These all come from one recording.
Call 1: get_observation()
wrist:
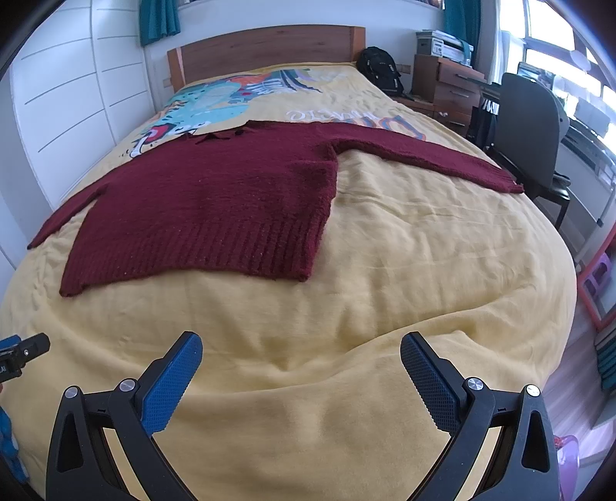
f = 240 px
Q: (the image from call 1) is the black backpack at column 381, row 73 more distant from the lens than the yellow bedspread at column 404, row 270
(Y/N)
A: Y
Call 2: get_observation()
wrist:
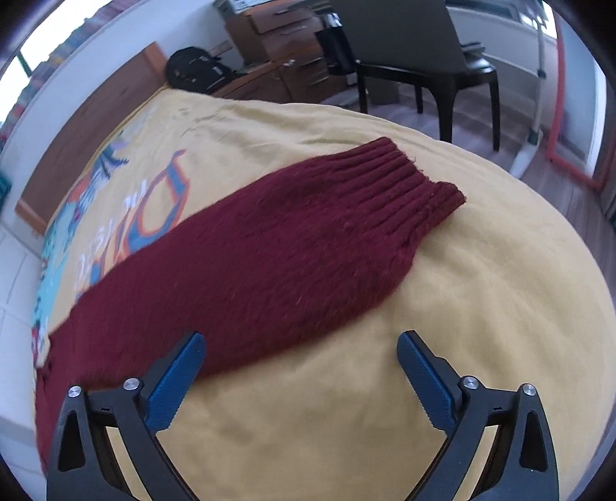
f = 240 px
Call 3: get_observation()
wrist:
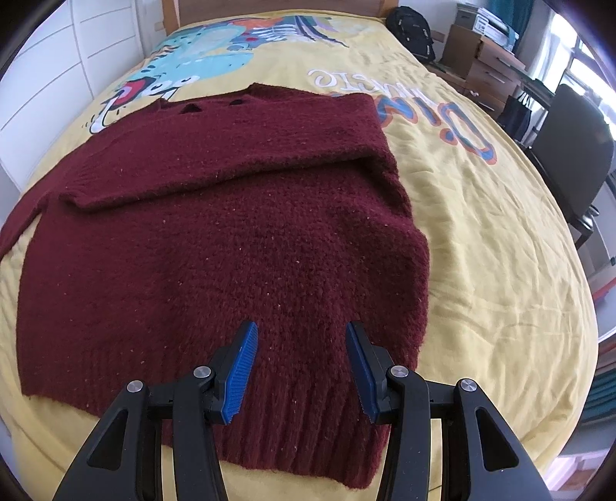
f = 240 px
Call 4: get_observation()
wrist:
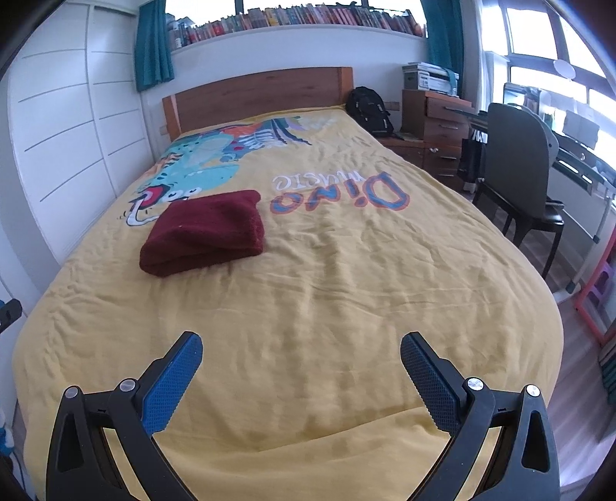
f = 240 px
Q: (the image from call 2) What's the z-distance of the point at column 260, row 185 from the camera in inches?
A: 8.1
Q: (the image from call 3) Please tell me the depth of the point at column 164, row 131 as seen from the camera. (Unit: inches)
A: 9.3
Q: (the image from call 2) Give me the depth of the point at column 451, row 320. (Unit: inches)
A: 4.3
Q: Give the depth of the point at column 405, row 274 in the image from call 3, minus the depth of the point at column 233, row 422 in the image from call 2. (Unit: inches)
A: 1.3
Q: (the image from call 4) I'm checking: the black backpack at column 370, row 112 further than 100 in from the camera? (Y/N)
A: N
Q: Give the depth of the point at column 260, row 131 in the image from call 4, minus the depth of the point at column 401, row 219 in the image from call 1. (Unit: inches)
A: 40.4
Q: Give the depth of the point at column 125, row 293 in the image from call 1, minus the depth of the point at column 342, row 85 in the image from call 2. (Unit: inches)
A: -43.4
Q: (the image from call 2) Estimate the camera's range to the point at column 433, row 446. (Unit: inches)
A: 3.1
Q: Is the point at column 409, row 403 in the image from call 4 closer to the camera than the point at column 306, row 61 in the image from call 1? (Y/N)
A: Y
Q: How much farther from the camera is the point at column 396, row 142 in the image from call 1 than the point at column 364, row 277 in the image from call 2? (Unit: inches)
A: 10.6
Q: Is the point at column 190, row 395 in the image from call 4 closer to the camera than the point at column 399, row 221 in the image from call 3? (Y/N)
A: N
